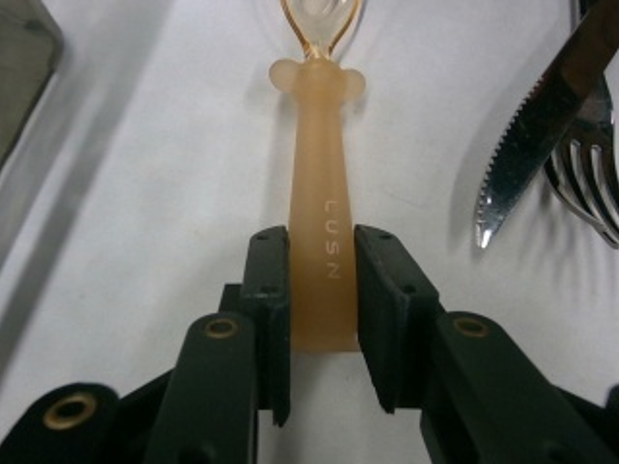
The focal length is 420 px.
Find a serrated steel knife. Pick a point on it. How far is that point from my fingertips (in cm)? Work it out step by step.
Where the fingertips would meet: at (321, 260), depth ≈ 11.4 cm
Serrated steel knife: at (550, 107), depth ≈ 12.0 cm
Forward = object depth - fingertip depth = 12.0 - 11.4 = 0.6 cm
Right of the fingertips ≈ 6.7 cm
Down from the fingertips ≈ -4.4 cm
Straight-line distance = √(forward² + right² + down²) = √(0.6² + 6.7² + (-4.4)²) = 8.0 cm
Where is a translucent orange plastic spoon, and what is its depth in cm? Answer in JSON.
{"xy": [322, 86], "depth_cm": 10.6}
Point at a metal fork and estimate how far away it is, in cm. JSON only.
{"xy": [577, 180], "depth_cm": 12.3}
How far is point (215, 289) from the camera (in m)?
0.11
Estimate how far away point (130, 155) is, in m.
0.12
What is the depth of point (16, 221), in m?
0.11
